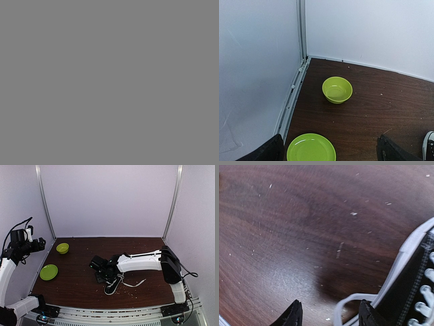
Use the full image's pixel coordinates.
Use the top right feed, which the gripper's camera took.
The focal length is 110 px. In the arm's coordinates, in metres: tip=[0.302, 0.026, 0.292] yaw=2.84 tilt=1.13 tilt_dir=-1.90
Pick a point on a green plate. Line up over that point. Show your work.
Green plate: at (311, 148)
Spot straight below the gripper: (323, 157)
Gap right in the image: about -0.039 m
Gap up in the image: about 0.029 m
Image right, in the arm's axes = (cos(yaw), sin(yaw)) = (cos(2.84), sin(2.84)) = (-0.955, 0.297)
Image up, in the arm's axes = (-sin(yaw), cos(yaw)) = (-0.297, -0.955)
Move = gap right * image right + gap up * image up = -0.039 * (-0.955, 0.297) + 0.029 * (-0.297, -0.955) = (0.029, -0.039) m
Target = tip + move = (0.302, 0.026) + (0.029, -0.039) = (0.331, -0.013) m
Length of the move = sqrt(0.029^2 + (-0.039)^2) = 0.049 m
Lined up already (within 0.02 m)? 0.049 >= 0.02, so no
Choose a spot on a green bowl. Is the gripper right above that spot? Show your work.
Green bowl: at (337, 89)
Spot straight below the gripper: (323, 157)
Gap right in the image: about 0.045 m
Gap up in the image: about 0.263 m
Image right, in the arm's axes = (cos(yaw), sin(yaw)) = (cos(2.84), sin(2.84)) = (-0.955, 0.297)
Image up, in the arm's axes = (-sin(yaw), cos(yaw)) = (-0.297, -0.955)
Move = gap right * image right + gap up * image up = 0.045 * (-0.955, 0.297) + 0.263 * (-0.297, -0.955) = (-0.121, -0.238) m
Target = tip + move = (0.302, 0.026) + (-0.121, -0.238) = (0.181, -0.212) m
Length of the move = sqrt((-0.121)^2 + (-0.238)^2) = 0.267 m
Lined up (within 0.02 m)? 0.267 >= 0.02, so no
